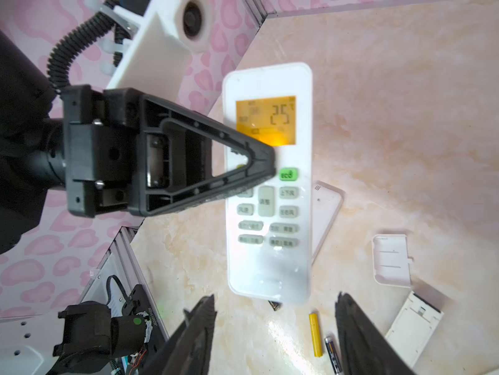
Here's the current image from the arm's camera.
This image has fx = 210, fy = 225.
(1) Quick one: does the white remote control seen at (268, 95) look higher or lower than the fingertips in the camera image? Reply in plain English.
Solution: The white remote control seen at (268, 95) is higher in the camera image.
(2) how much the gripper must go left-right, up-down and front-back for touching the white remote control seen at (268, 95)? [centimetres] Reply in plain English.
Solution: The fingertips need to go 0.0cm to the left, 7.8cm up and 7.0cm forward.
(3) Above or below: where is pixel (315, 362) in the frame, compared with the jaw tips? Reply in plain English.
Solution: In the frame, pixel (315, 362) is below the jaw tips.
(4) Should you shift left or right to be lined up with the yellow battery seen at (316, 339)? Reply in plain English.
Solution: From what I can see, right.
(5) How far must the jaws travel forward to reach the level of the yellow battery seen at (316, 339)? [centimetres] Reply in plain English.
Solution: 9.1cm more.
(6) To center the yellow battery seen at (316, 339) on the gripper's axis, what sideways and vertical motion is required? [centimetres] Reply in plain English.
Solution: The alignment correction needed for the yellow battery seen at (316, 339) in the gripper's own frame is 5.7cm to the right and 18.6cm down.
